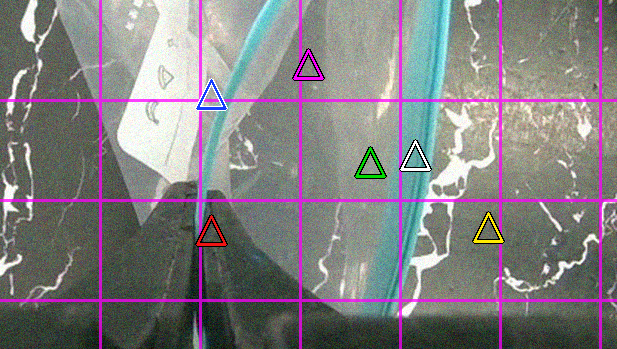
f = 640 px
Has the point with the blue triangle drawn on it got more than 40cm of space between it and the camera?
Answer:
nope
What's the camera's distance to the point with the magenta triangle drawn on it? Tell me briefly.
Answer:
33.8cm from the camera.
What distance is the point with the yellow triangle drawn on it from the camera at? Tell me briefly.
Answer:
The depth is 33.2cm.
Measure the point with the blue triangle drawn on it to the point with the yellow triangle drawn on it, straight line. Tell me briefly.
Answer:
Estimated: 15.3cm.
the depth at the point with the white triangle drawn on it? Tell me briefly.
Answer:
Maybe 33.8cm.
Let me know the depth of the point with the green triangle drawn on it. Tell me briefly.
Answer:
Looks like 33.7cm.
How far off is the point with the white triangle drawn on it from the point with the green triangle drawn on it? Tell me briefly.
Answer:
It comes to 2.3cm.
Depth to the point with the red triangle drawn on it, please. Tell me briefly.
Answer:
The point with the red triangle drawn on it sits about 11.6cm away.
